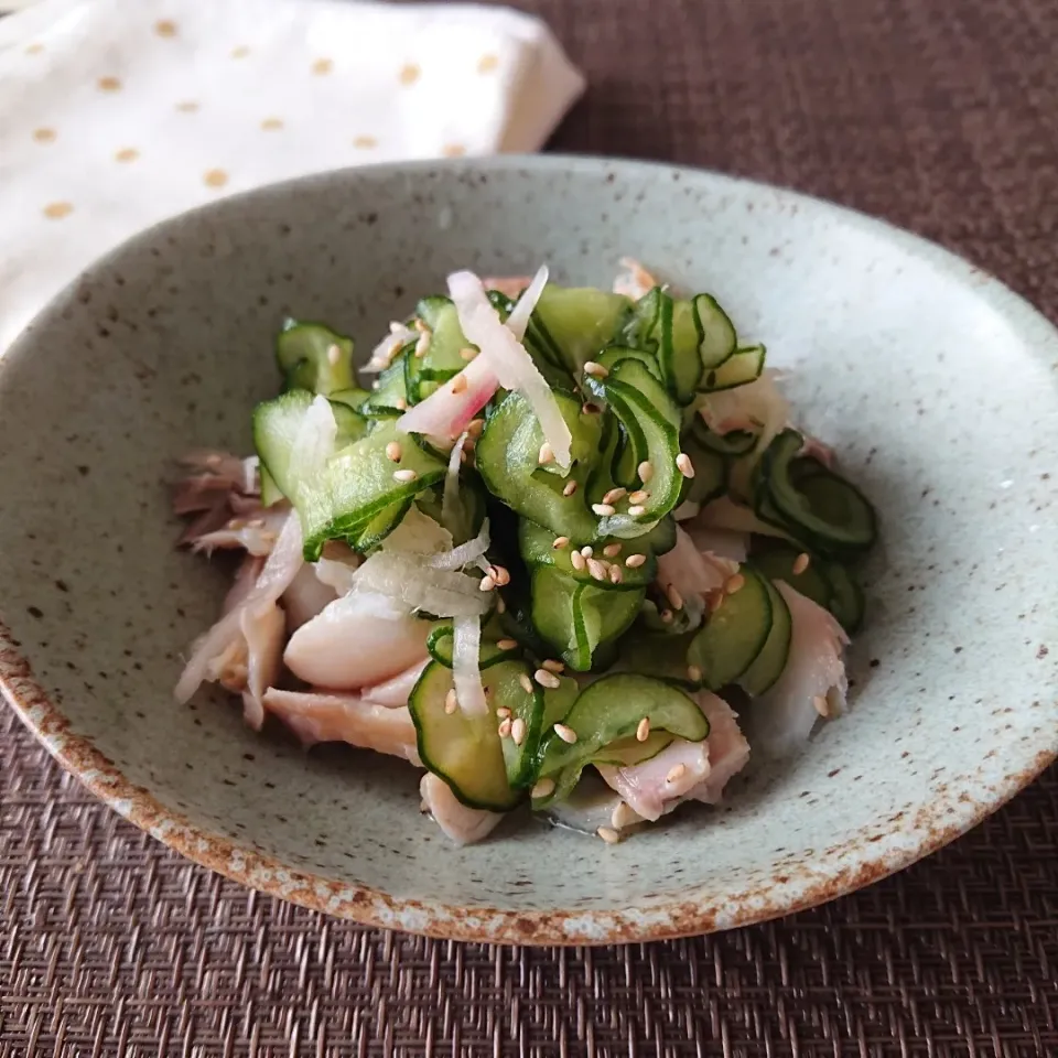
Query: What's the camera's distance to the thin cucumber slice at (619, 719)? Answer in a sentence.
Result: The distance from the camera to the thin cucumber slice at (619, 719) is 25 cm.
